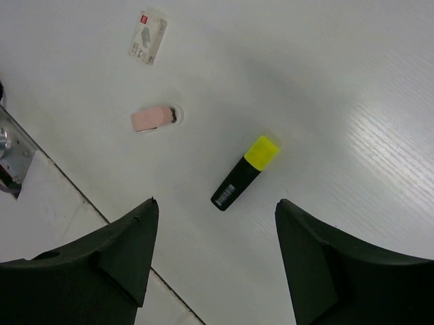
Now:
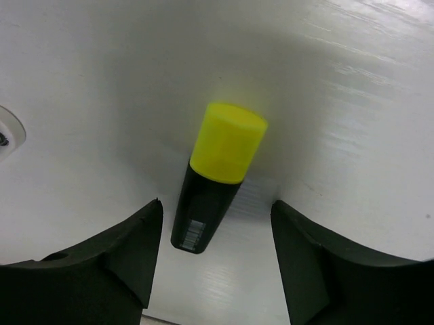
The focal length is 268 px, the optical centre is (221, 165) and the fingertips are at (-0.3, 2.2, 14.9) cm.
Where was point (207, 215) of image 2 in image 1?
[239, 184]
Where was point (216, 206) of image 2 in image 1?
[245, 179]
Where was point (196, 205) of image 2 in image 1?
[237, 175]
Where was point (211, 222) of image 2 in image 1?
[239, 189]
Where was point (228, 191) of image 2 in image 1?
[254, 173]
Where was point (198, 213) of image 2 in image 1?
[235, 181]
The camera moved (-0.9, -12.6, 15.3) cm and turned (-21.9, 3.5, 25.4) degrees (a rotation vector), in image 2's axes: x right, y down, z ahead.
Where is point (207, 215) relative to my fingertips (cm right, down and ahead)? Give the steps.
In image 1: (239, 184)
Lens distortion: small
Without the rotation = (239, 184) rotated by (21.9, -3.5, -25.4) degrees = (207, 76)
Parallax in y = 76 − 215 = -139 px
Pixels from centre = 76 − 165 = -89 px
Depth = (focal length × move down − pixels from centre × move ahead) ÷ parallax = (268 × (-12.6) − (-89) × 15.3) ÷ (-139) = (-3376.8 − (-1361.7)) ÷ (-139) = -2015.1 ÷ (-139) = 14.5 cm
Right of the camera = (x − centre x) × depth ÷ focal length = (207 − 221) × 14.5 ÷ 268 = -0.8 cm
Down from the camera = (y − centre y) × depth ÷ focal length = (215 − 165) × 14.5 ÷ 268 = 2.7 cm
Offset = (right, down, depth) − fingertips = (-0.8, 2.7, 14.5) − (-0.3, 2.2, 14.9) = (-0.5, 0.5, -0.4) cm
Between the fingers? yes
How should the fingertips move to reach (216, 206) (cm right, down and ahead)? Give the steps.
In image 1: (245, 179)
Lens distortion: small
Without the rotation = (245, 179) rotated by (21.9, -3.5, -25.4) degrees = (210, 68)
Parallax in y = 68 − 206 = -138 px
Pixels from centre = 68 − 165 = -97 px
Depth = (focal length × move down − pixels from centre × move ahead) ÷ parallax = (268 × (-12.6) − (-97) × 15.3) ÷ (-138) = (-3376.8 − (-1484.1)) ÷ (-138) = -1892.7 ÷ (-138) = 13.7 cm
Right of the camera = (x − centre x) × depth ÷ focal length = (216 − 221) × 13.7 ÷ 268 = -0.3 cm
Down from the camera = (y − centre y) × depth ÷ focal length = (206 − 165) × 13.7 ÷ 268 = 2.1 cm
Offset = (right, down, depth) − fingertips = (-0.3, 2.1, 13.7) − (-0.3, 2.2, 14.9) = (0.0, -0.1, -1.2) cm
Between the fingers? yes
